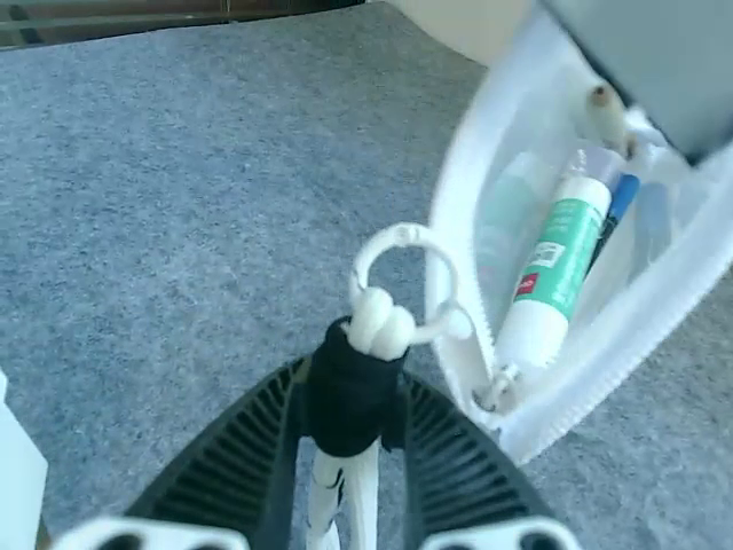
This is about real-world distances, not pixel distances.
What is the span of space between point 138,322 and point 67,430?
0.208 feet

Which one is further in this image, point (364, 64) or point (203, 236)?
point (364, 64)

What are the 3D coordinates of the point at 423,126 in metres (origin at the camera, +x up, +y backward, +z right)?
(0.134, -0.466, 0.038)

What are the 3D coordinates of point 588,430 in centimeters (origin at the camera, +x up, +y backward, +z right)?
(-7.5, -25.0, 10.0)

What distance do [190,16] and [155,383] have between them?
1.780ft

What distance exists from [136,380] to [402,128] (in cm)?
31.1

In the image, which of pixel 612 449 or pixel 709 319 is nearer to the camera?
pixel 612 449

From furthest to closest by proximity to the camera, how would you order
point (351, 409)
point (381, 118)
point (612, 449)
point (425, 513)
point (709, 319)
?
point (381, 118) → point (709, 319) → point (612, 449) → point (351, 409) → point (425, 513)

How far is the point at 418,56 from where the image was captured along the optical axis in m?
0.585

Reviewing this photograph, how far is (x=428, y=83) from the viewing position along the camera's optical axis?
21.08 inches

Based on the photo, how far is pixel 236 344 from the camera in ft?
0.867

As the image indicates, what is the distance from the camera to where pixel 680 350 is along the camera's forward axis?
297mm

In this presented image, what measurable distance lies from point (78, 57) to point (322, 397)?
515 millimetres

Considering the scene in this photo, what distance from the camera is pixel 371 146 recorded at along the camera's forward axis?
1.409ft

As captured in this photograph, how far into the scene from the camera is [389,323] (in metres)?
0.110

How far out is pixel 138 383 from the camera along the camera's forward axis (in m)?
0.241

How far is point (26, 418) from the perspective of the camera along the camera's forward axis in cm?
22.2
